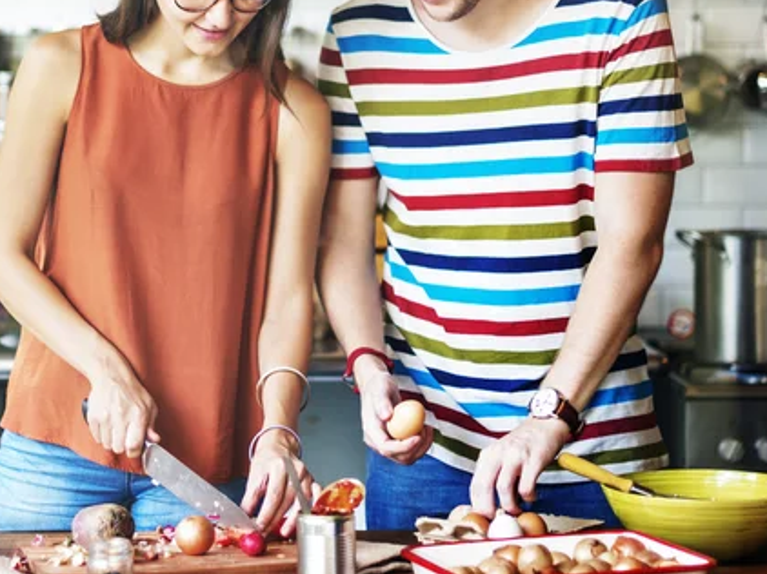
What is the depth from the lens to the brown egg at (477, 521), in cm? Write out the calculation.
Opposite edges: (462, 515), (488, 530)
Physical size across the line of sight ≈ 4.4 cm
Apparent size = √((488 − 462)² + (530 − 515)²) = 30 px
Focal length ≈ 1660 px
Depth = focal length × physical size / apparent size = 1660 × 4.4 / 30 = 243.5 cm
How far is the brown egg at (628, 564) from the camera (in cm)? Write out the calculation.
Opposite edges: (615, 563), (646, 564)
Physical size across the line of sight ≈ 4.0 cm
Apparent size = √((646 − 615)² + (564 − 563)²) = 31 px
Depth = focal length × physical size / apparent size = 1660 × 4.0 / 31 = 214.2 cm
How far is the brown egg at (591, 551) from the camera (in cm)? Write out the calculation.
Opposite edges: (572, 550), (606, 550)
Physical size across the line of sight ≈ 4.6 cm
Apparent size = 606 − 572 = 34 px
Depth = focal length × physical size / apparent size = 1660 × 4.6 / 34 = 224.6 cm
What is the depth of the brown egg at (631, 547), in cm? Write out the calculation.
Opposite edges: (612, 544), (650, 551)
Physical size across the line of sight ≈ 5.2 cm
Apparent size = √((650 − 612)² + (551 − 544)²) = 39 px
Depth = focal length × physical size / apparent size = 1660 × 5.2 / 39 = 221.3 cm
